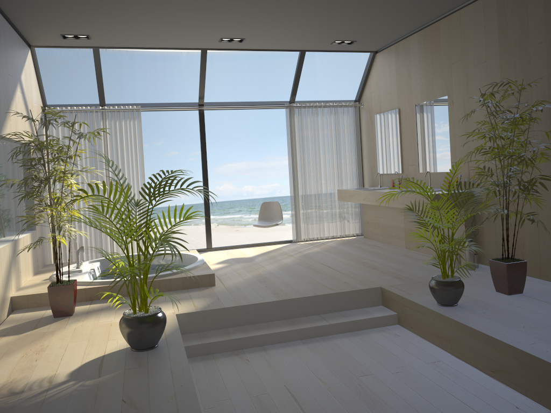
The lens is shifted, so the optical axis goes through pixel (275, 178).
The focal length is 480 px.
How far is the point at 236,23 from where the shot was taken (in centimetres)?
527

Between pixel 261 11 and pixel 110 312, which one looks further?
pixel 261 11

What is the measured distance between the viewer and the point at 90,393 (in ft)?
8.15

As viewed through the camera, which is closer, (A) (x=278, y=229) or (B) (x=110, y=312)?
(B) (x=110, y=312)

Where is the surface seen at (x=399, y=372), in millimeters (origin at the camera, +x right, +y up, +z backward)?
(815, -1279, -3131)

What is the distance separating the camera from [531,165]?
3.70 meters

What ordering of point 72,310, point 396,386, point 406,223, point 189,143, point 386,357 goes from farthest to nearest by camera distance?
point 189,143 > point 406,223 > point 72,310 > point 386,357 > point 396,386

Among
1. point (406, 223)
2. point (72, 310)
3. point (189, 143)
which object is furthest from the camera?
point (189, 143)

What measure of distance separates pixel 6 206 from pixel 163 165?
12.4 metres

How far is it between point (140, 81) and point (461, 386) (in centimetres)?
1549

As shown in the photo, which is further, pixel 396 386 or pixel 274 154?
pixel 274 154

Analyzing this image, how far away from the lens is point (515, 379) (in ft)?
9.15

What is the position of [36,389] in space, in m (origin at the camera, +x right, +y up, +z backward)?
(-1.29, -1.14, -2.58)

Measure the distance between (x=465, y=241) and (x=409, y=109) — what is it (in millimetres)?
3061

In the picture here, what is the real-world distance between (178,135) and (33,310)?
13.0 m

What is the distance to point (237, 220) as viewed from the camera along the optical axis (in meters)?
17.3

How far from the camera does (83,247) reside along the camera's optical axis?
5228mm

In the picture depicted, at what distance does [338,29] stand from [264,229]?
12331mm

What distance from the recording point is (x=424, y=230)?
3535 millimetres

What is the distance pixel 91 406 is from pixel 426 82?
195 inches

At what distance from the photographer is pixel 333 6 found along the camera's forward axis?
4.88 m

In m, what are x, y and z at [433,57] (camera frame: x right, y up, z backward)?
(1.86, 1.42, -5.59)

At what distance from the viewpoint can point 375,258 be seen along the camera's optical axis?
563cm
